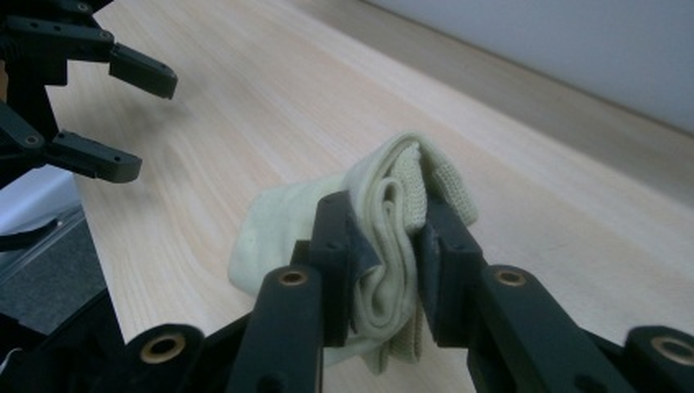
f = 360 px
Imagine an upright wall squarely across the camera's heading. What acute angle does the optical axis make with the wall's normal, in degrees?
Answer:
55
